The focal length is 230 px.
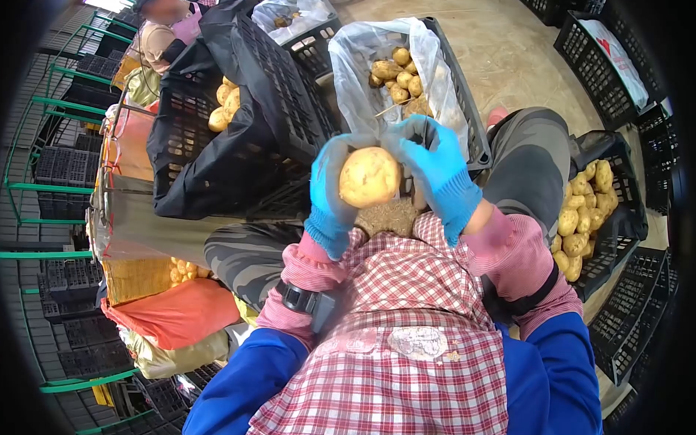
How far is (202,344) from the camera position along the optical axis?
79.2 cm

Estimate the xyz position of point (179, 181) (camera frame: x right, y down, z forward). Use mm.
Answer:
(-299, -63, 320)

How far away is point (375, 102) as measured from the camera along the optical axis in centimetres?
78.5

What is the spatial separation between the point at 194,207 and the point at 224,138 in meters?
0.202

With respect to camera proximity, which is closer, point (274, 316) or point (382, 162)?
point (382, 162)

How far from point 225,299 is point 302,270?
2.637 ft

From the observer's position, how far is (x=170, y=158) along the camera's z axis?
1.372 feet

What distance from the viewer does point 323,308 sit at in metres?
0.303

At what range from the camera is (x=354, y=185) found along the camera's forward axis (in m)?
0.247

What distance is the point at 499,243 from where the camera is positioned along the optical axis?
0.717 ft

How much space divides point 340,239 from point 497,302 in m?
0.258

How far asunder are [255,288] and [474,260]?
408 millimetres

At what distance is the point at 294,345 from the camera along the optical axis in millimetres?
273

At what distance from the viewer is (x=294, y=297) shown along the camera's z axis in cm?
31.3

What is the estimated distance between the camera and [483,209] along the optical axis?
233 mm

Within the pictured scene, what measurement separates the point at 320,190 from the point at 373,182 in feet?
0.244

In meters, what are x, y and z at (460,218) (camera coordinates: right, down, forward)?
(0.123, 0.001, 0.227)

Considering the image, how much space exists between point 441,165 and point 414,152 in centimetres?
3.2

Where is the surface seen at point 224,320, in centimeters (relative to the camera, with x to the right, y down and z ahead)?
(-57.7, 49.0, 87.8)
